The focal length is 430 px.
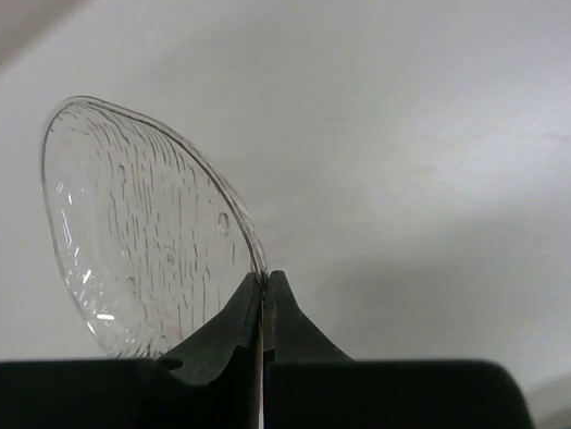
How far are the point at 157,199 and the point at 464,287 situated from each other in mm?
170

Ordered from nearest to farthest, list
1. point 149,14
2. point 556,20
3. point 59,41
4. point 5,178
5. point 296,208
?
1. point 556,20
2. point 296,208
3. point 149,14
4. point 59,41
5. point 5,178

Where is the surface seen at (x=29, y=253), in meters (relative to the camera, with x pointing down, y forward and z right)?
(0.035, 0.382, -0.230)

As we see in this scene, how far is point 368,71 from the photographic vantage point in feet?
0.84

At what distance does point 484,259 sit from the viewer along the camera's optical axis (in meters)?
0.23

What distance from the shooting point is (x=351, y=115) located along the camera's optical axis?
26.1 cm

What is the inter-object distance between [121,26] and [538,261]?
0.33 meters

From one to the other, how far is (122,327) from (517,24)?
24.8 cm

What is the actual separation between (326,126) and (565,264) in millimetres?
150

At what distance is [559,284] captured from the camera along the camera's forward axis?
21.8 centimetres

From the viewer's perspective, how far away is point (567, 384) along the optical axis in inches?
8.57

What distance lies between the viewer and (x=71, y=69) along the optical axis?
35.5 centimetres

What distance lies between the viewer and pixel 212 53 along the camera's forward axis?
30.0 cm

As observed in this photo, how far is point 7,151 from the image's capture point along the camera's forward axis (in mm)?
391

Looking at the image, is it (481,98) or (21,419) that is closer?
(21,419)

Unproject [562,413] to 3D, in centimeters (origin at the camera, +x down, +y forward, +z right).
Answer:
(10.3, 21.9, 14.4)

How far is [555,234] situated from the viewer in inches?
8.63

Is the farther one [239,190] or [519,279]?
[239,190]

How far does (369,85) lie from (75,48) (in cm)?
25.0

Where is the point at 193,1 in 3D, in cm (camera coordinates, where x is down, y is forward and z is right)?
(-15.1, 30.6, -6.6)

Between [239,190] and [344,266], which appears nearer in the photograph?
[344,266]

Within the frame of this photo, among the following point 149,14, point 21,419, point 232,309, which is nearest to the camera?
point 21,419

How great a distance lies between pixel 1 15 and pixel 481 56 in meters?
0.36
